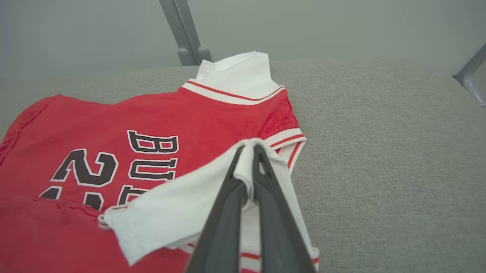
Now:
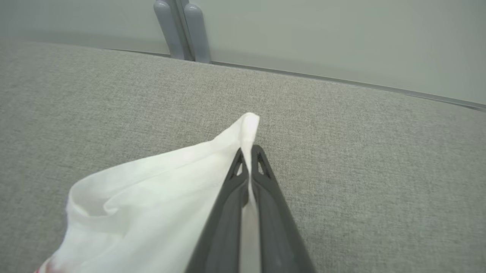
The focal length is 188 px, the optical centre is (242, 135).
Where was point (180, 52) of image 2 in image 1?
hidden
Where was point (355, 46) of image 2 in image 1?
[320, 53]
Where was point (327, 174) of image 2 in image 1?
[283, 85]
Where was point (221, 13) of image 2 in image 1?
[224, 48]
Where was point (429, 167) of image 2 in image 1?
[337, 77]
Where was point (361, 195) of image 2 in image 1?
[300, 89]
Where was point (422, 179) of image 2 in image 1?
[333, 81]
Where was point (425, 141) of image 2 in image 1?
[336, 68]
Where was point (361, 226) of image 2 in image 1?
[300, 99]
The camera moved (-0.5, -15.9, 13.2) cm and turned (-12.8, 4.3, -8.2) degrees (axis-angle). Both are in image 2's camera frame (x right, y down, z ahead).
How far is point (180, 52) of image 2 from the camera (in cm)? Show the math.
Same point in image 1: hidden, so can't triangulate
Depth by eye ≈ 50.2 cm
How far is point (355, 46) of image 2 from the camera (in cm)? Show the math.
Same point in image 1: (320, 53)
Lens distortion: small
Corrected for the turn = (320, 53) rotated by (12.8, -4.3, 8.2) degrees = (328, 14)
Disparity in y = 14 - 46 = -32 px
Pixels from centre = 14 - 135 = -121 px
Depth = (focal length · move down - pixels from centre · move ahead) / disparity = (188 · (-15.9) - (-121) · 13.2) / (-32) = (-2989.2 - (-1597.2)) / (-32) = -1392 / (-32) = 43.5 cm
